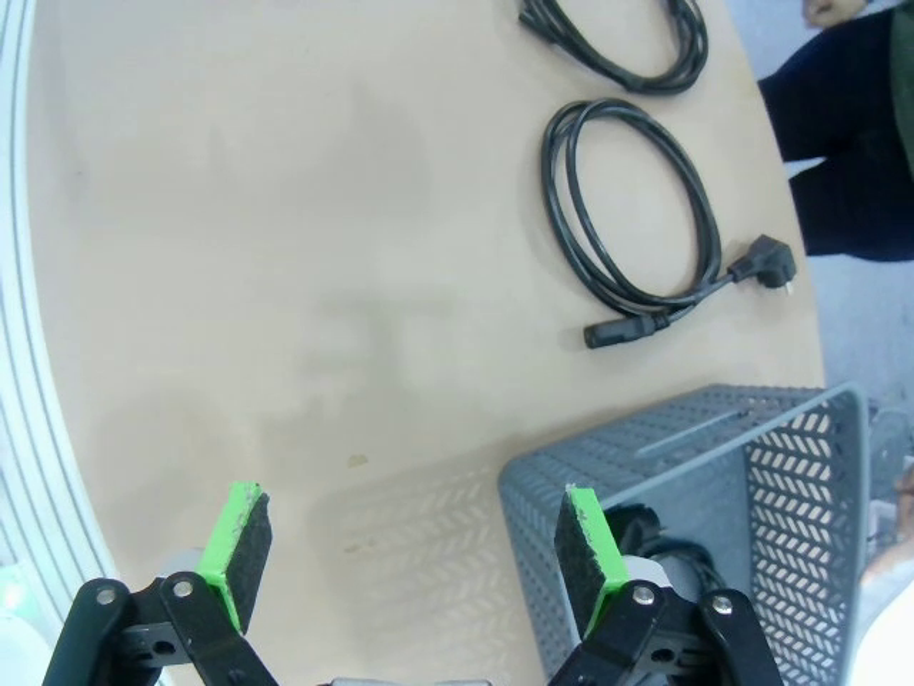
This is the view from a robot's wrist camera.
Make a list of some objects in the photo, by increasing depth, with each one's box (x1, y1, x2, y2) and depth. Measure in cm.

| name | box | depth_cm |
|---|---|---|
| black power cable | [604, 504, 727, 596] | 31.3 |
| black power cable | [518, 0, 708, 94] | 31.5 |
| black power cable | [541, 99, 795, 349] | 34.0 |
| gray plastic basket | [500, 386, 868, 686] | 34.2 |

